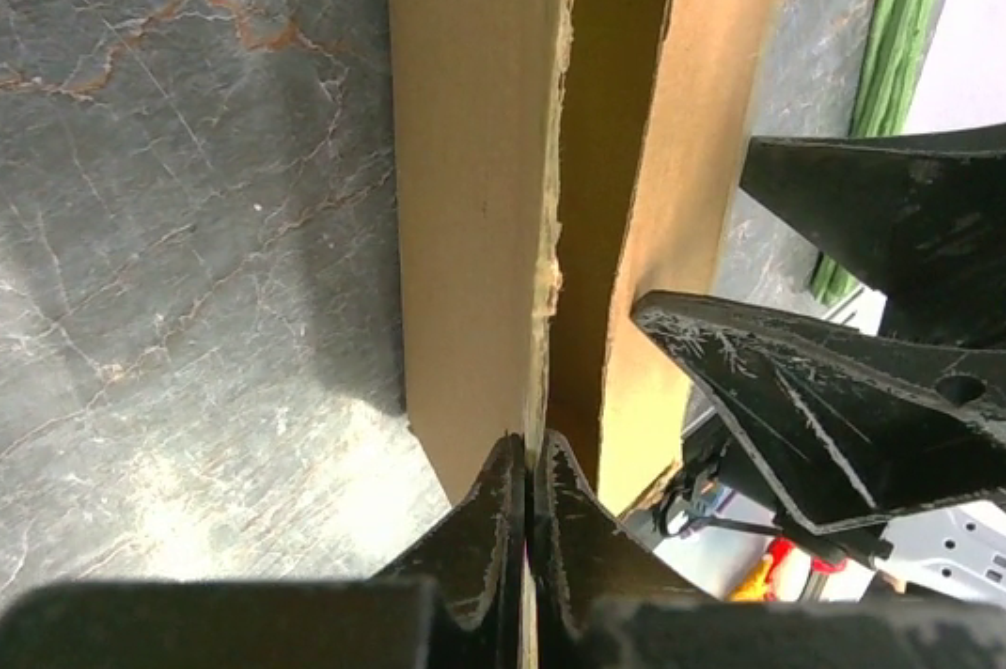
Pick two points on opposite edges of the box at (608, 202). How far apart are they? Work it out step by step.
Physical size ~ 10.0 cm
Edges: (399, 202), (728, 202)
Size in pixels = 728 - 399 = 329 px
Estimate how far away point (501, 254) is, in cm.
17.1
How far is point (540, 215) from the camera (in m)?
0.133
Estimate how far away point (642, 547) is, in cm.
8.6
